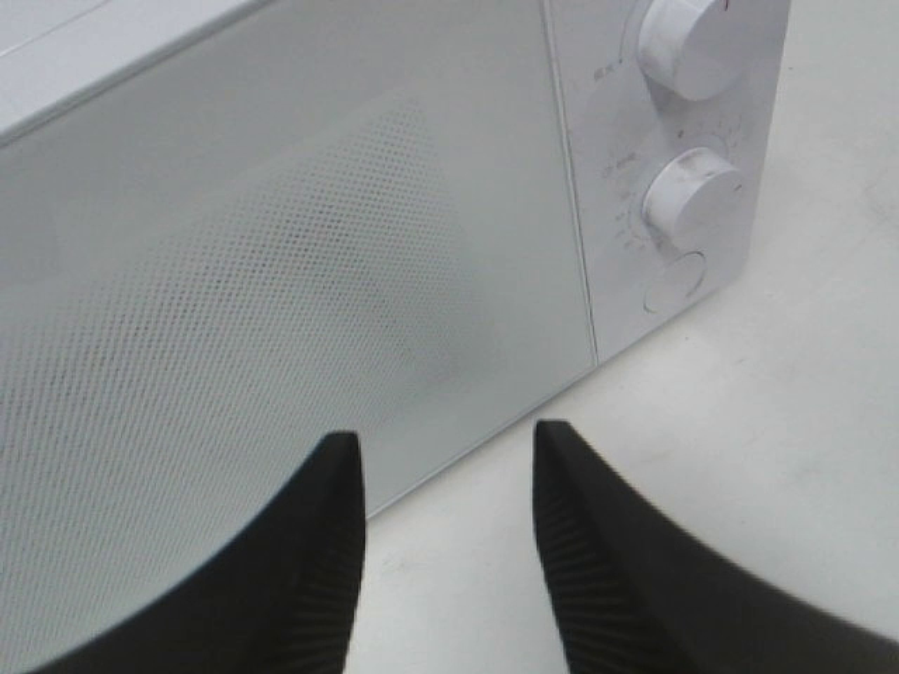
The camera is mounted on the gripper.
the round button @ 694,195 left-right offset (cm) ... right by 9.8
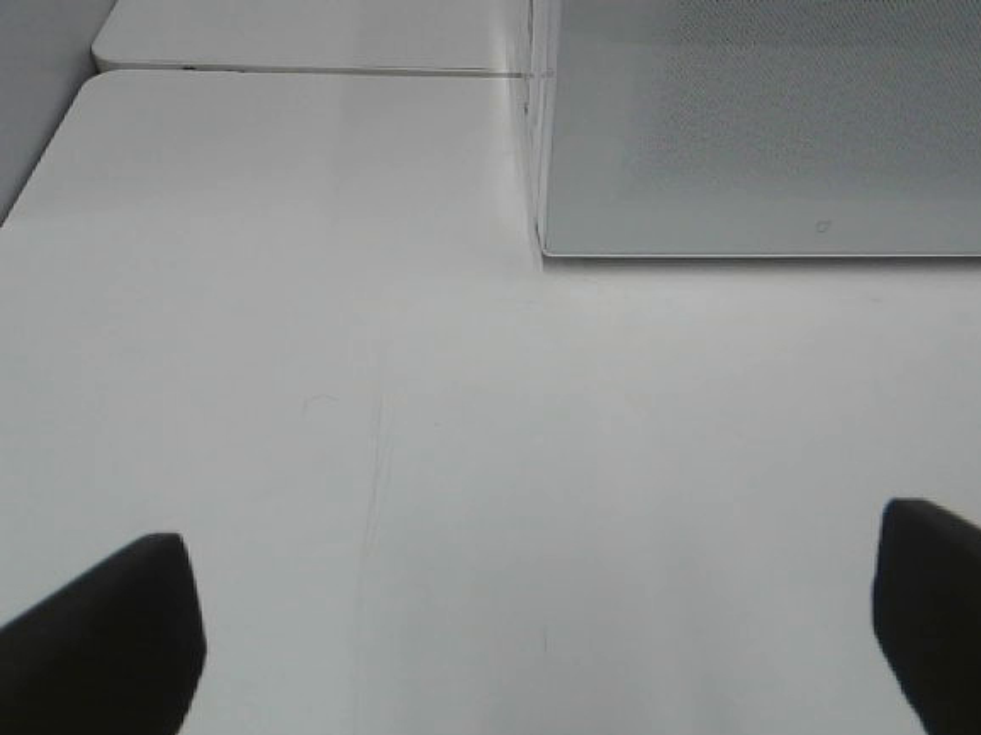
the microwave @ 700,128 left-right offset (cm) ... right by 9.4
